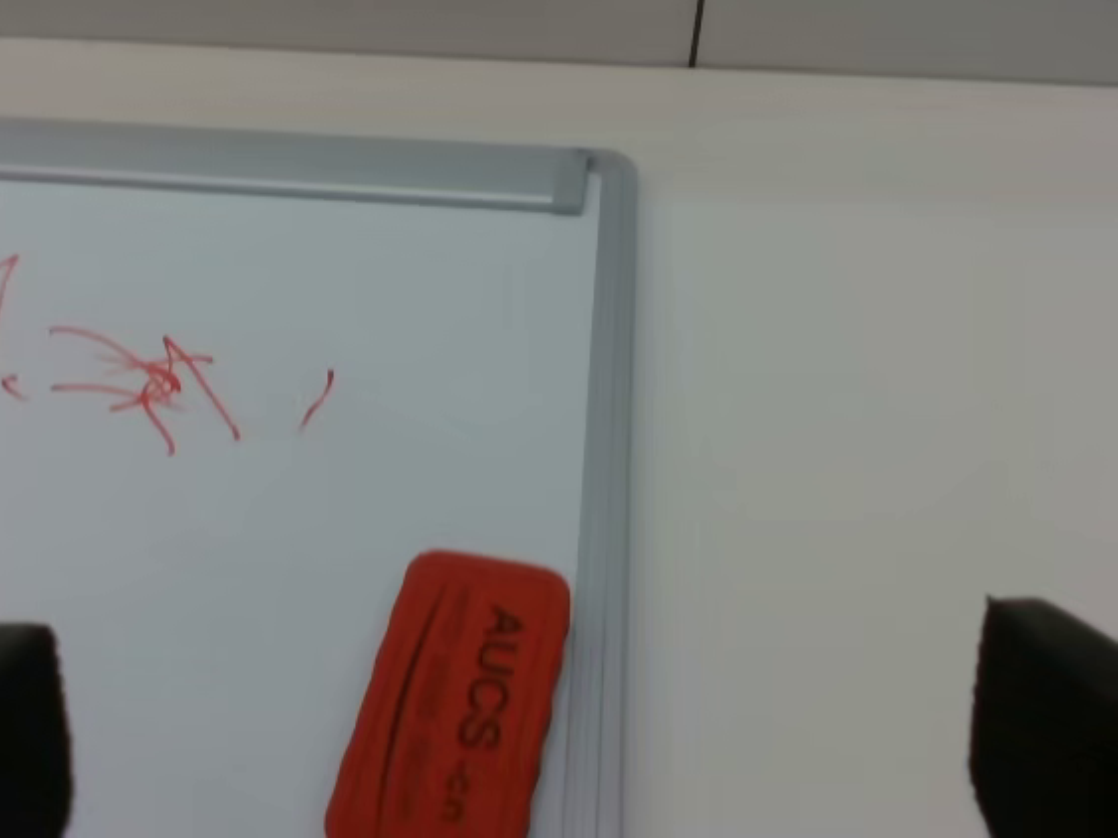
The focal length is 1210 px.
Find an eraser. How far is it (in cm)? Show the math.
Position in the image: (453, 699)
Endpoints: (368, 688), (548, 724)
Size in pixels = sqrt((548 - 368)^2 + (724 - 688)^2) = 184 px
Actual size: about 5.8 cm
Distance = focal length * actual size / size in pixels = 1210 * 5.8 / 184 = 38.1 cm
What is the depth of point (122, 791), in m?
0.382
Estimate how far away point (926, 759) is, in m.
0.386
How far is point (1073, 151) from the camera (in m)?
0.607
